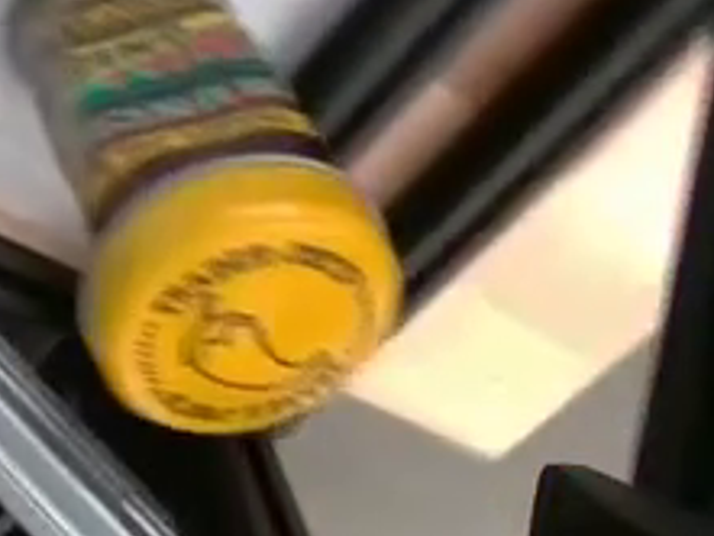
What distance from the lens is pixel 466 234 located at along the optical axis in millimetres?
293

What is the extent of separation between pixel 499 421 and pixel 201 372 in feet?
0.778

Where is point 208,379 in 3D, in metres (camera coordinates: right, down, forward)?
(-0.023, 0.017, 0.165)

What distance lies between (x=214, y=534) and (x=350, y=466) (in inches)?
6.14

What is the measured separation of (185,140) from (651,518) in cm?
9.3

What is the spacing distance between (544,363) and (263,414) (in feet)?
0.685

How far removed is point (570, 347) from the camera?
1.209 ft

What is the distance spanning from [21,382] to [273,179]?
10.5 cm

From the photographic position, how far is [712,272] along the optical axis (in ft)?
0.540

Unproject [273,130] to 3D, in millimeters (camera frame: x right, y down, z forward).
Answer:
(-13, -21, 166)

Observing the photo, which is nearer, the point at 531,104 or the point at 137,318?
the point at 137,318

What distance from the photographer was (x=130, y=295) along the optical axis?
15.1 centimetres

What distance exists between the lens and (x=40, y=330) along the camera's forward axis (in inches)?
10.75

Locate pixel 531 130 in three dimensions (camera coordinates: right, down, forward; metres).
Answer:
(0.041, -0.034, 0.282)

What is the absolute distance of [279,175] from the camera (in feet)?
0.508

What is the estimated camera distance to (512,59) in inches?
10.78

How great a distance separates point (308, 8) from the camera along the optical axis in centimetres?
25.6

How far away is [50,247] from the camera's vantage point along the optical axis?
10.63 inches

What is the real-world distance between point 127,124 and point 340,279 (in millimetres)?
43
